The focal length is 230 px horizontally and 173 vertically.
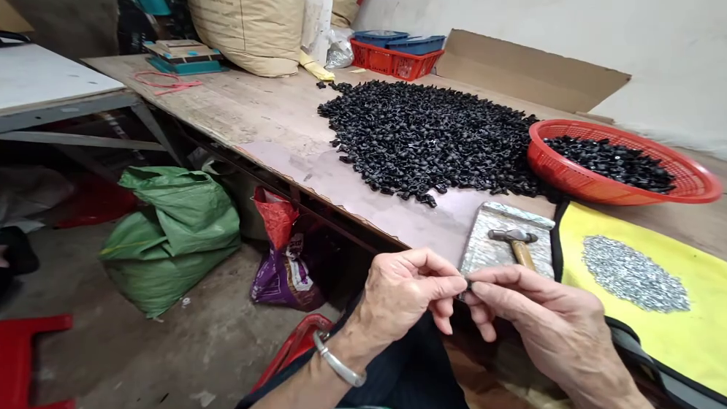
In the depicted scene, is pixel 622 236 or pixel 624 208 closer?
pixel 622 236

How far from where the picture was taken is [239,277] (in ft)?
3.17

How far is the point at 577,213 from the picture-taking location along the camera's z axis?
40.9cm

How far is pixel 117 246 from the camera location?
2.665ft

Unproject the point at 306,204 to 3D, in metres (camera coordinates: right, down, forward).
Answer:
(-0.121, -0.001, 0.482)

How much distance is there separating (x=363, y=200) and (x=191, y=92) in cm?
63.4

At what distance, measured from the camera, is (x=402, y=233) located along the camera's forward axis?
13.72 inches

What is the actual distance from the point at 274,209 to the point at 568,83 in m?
1.08

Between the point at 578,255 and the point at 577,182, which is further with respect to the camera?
the point at 577,182

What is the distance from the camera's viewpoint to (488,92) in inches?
33.53

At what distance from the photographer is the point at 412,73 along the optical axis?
0.81 metres

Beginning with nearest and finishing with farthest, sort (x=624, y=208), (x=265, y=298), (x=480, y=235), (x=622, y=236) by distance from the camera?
(x=480, y=235)
(x=622, y=236)
(x=624, y=208)
(x=265, y=298)

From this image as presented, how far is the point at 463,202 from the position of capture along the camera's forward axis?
41.6 cm

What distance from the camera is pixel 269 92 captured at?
0.64 m

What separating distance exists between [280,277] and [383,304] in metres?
0.70

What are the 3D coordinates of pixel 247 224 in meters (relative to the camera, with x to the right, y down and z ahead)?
(-0.451, 0.099, 0.899)

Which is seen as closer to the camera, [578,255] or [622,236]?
[578,255]

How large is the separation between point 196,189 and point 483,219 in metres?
0.68

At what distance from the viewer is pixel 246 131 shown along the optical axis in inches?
19.18

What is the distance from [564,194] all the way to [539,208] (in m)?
0.07

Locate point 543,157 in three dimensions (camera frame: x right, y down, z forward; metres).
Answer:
(0.337, -0.117, 0.428)

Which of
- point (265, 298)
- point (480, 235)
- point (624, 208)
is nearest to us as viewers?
point (480, 235)

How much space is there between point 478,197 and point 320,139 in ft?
1.18
